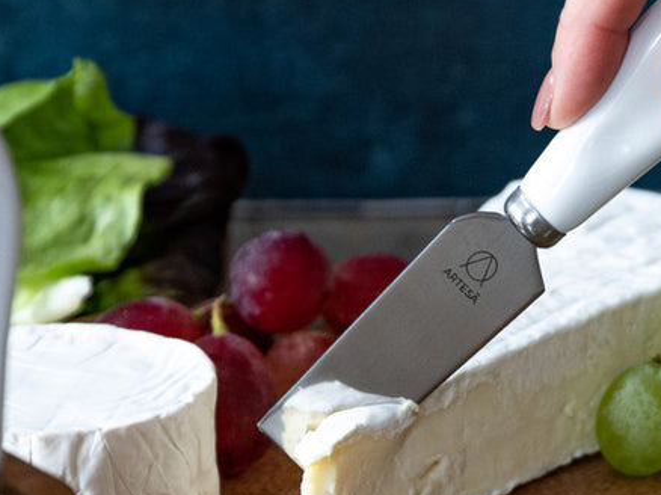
Tell me whether the surface at column 334, row 86 is closer to the camera than the wedge of brie cheese at column 519, row 379. Write 1 for yes and 0 for no.

0

what depth is the bunch of red grapes at column 264, row 328 at
Answer in meters.

0.794 meters

What's the camera depth reading for the surface at column 302, row 44 (meters)?

0.999 meters

Give the depth of the surface at column 263, row 473 relative to the camera. Answer in meters.

0.727 meters

Range to the surface at column 193, row 424 (meters)?

0.673 meters

